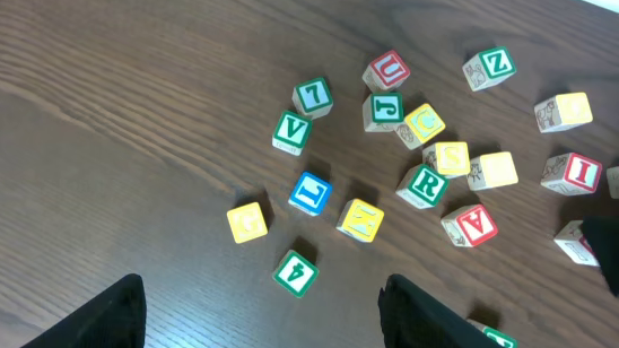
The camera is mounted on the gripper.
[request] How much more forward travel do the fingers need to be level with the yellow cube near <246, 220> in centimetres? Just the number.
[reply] 20.4
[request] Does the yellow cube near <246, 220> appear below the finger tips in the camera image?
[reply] no
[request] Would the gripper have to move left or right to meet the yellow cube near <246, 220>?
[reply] left
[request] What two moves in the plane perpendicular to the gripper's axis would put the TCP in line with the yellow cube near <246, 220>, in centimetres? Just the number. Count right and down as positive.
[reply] -1.2, 11.7
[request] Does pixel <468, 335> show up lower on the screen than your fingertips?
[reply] yes
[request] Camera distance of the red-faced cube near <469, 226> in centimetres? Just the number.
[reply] 32.7
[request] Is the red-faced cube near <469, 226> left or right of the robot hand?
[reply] right
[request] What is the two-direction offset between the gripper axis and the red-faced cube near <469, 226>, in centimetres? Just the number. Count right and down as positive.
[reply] 18.8, 12.0
